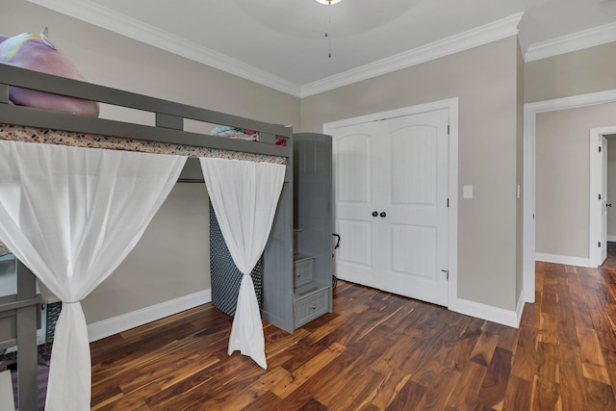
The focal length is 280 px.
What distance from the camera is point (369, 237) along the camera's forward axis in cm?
329

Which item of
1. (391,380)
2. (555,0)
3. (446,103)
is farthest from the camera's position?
(446,103)

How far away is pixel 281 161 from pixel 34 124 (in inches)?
55.5

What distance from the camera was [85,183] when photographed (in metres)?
1.29

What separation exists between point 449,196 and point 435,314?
1110 millimetres

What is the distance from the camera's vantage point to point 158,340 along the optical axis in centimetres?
218

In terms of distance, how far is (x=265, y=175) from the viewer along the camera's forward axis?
6.64ft

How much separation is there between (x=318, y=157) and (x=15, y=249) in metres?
2.12

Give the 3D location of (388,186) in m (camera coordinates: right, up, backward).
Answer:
(0.89, 0.21, -3.09)

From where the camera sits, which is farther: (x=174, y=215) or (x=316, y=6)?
(x=174, y=215)

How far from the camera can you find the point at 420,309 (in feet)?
8.86

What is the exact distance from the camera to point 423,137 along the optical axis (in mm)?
2816

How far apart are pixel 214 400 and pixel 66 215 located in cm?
122

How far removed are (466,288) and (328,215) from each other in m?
1.44

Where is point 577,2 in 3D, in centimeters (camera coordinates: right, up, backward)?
(197, 149, -204)

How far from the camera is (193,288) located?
110 inches

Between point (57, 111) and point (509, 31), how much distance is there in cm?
312

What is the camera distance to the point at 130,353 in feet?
6.54

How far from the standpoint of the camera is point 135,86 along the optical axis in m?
2.36

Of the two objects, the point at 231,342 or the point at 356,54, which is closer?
the point at 231,342

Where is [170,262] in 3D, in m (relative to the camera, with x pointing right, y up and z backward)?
(-1.28, -0.53, -2.60)

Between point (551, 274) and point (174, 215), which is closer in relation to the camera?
point (174, 215)

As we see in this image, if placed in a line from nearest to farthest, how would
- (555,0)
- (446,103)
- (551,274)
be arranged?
(555,0)
(446,103)
(551,274)
